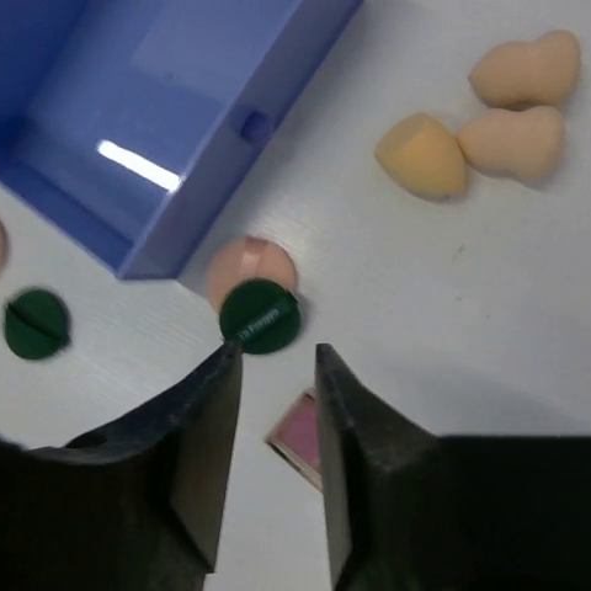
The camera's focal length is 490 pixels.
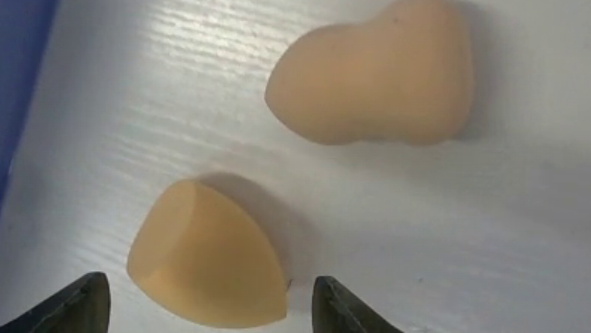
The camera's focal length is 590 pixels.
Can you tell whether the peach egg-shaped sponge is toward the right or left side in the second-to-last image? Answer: right
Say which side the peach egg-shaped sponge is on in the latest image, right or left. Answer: left
